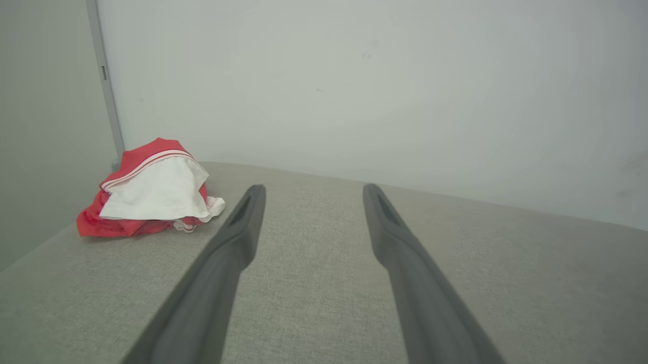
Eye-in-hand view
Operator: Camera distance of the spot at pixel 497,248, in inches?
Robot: approx. 13.8 in
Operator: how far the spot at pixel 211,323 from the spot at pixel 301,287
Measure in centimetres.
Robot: approx. 21.6 cm
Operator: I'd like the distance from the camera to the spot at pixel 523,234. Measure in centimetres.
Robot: approx. 39.2 cm
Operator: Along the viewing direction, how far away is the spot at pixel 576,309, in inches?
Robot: approx. 10.3 in
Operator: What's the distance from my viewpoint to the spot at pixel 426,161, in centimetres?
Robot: approx. 65.9 cm
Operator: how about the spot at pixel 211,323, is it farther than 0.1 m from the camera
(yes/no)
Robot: no
